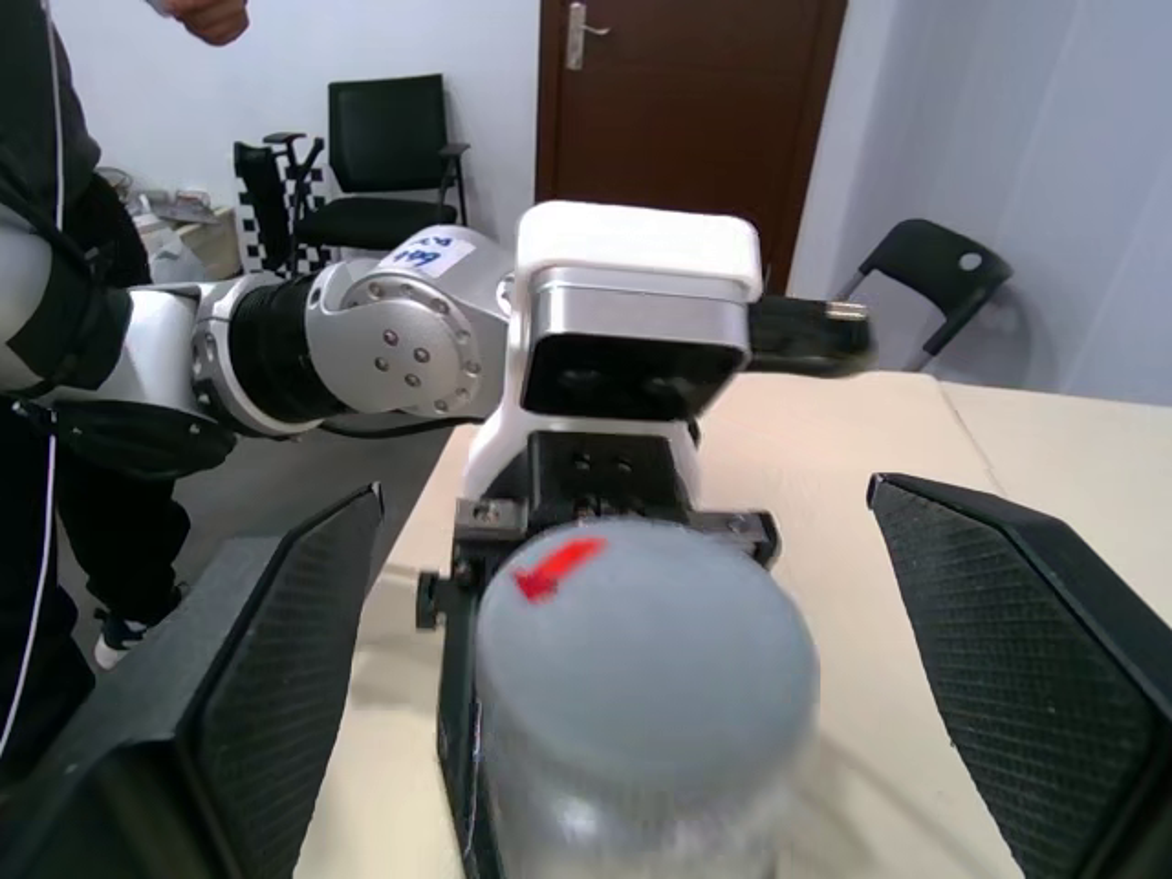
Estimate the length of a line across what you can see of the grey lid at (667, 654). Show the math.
True size ≈ 4.3 cm
Opposite edges: (479, 636), (818, 670)
Size in pixels = √((818 - 479)² + (670 - 636)²) = 341 px
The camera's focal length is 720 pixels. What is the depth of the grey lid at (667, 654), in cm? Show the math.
Depth = focal length × true size / size in pixels = 720 × 4.3 / 341 = 9.1 cm
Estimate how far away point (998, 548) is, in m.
0.07
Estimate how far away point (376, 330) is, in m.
0.23
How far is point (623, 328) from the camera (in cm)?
12.6
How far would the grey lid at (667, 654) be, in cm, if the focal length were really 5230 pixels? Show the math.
Depth = focal length × true size / size in pixels = 5230 × 4.3 / 341 = 66.0 cm
